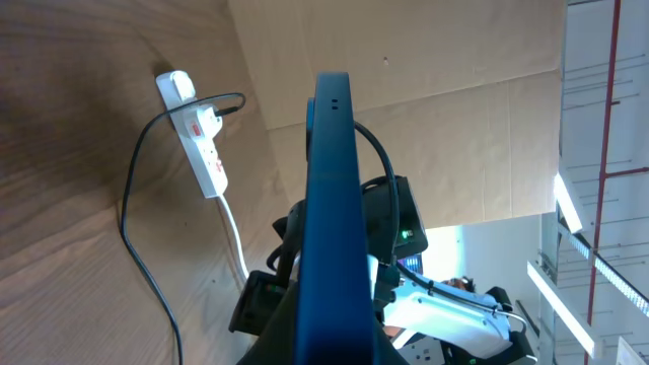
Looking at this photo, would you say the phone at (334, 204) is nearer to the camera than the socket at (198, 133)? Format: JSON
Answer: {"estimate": true}
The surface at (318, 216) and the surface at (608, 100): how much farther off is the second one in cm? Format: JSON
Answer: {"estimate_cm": 284.7}
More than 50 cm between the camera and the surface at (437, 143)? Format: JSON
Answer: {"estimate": true}
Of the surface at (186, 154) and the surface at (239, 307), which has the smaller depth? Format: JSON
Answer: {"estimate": "surface at (239, 307)"}
